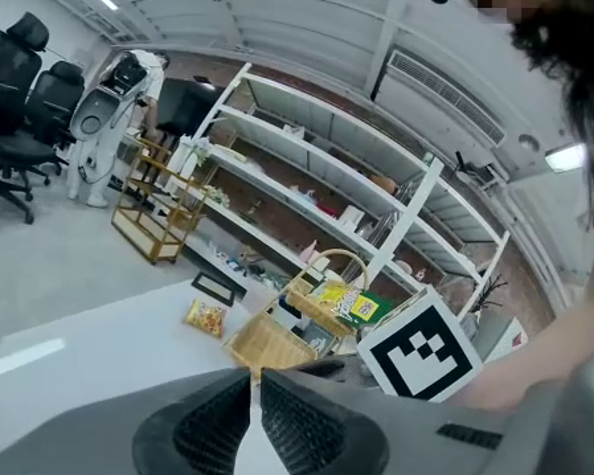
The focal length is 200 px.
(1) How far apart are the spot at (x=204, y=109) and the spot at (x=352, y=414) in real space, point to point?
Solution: roughly 2.6 metres
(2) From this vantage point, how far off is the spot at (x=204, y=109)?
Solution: Roughly 1.9 metres.
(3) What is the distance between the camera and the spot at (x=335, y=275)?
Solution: Depth: 1.7 metres.
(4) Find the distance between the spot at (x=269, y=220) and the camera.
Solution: Looks like 2.3 metres.
